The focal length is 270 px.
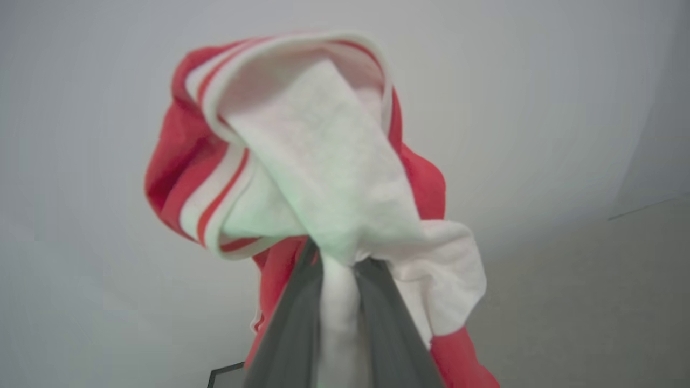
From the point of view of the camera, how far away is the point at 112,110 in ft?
1.251

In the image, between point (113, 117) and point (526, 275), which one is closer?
point (113, 117)

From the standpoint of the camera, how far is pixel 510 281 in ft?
1.645

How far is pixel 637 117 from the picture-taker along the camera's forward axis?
0.482 metres

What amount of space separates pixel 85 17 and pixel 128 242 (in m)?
0.406

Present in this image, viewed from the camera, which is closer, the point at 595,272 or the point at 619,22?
the point at 619,22

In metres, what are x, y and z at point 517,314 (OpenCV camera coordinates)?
(0.301, 0.225, 0.446)

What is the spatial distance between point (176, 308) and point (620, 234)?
44.45 inches

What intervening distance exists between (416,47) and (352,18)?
102 millimetres

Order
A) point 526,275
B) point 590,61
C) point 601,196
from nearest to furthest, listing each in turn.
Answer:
point 590,61 → point 526,275 → point 601,196

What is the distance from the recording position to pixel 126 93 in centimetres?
37.1

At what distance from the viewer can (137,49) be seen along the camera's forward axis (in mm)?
345

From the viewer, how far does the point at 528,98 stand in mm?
445

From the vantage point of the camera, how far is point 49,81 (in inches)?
13.32

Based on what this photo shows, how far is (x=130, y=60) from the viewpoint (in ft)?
1.147

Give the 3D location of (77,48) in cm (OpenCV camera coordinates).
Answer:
(-35.1, -18.0, 32.9)

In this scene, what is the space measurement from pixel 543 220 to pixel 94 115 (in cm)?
89.2

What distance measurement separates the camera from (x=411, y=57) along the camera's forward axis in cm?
39.6

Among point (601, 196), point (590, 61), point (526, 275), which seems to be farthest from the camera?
point (601, 196)

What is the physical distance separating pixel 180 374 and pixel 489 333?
2.802ft

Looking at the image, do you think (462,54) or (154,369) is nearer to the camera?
(462,54)

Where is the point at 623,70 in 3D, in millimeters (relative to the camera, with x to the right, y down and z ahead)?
(485, -198, 428)

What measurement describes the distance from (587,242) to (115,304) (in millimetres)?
1187
